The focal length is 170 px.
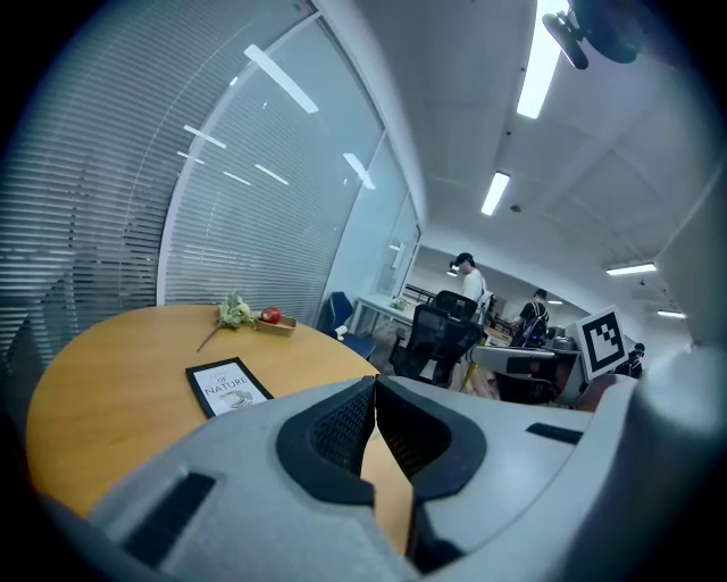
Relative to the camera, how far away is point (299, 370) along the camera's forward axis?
498 mm

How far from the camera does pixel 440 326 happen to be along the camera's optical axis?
1140 millimetres

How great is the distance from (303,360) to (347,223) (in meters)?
1.151

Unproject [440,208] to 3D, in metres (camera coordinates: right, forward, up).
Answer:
(1.801, 3.851, 2.069)

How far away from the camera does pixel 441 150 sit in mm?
2267

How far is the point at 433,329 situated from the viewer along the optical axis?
1.172 metres

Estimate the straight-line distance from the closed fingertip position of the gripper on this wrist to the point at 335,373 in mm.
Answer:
512

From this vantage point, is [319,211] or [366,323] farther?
[366,323]

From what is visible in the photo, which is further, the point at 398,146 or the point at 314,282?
the point at 398,146

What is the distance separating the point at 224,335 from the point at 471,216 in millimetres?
4772

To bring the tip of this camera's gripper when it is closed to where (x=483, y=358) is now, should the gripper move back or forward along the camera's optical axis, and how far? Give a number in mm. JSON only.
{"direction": "forward", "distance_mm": 75}

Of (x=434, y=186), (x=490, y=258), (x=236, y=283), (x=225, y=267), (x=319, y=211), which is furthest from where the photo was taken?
(x=490, y=258)

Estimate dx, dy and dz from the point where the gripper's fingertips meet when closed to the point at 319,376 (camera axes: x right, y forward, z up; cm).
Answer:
(-16.1, 39.5, -21.9)

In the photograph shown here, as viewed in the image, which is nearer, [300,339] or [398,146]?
[300,339]

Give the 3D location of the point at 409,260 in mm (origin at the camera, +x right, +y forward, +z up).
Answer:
(989, 3969, 728)

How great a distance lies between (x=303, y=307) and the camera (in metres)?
1.279

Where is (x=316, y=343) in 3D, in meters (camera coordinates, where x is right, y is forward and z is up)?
(-0.220, 0.700, -0.224)

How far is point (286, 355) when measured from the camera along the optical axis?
0.546 m

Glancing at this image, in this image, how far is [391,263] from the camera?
2.783 metres

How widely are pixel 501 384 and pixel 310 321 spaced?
1408mm

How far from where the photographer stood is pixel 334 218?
1.214 m

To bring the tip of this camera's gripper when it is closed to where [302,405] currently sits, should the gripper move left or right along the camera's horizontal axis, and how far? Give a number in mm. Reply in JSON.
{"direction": "left", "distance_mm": 38}

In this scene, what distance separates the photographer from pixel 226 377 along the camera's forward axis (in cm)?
33.0

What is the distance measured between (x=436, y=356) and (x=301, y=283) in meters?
1.124

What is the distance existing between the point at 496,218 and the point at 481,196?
36.46 inches

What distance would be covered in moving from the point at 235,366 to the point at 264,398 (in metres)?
0.135

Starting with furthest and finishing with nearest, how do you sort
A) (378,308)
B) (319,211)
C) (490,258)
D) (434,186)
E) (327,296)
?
(490,258) → (434,186) → (378,308) → (327,296) → (319,211)
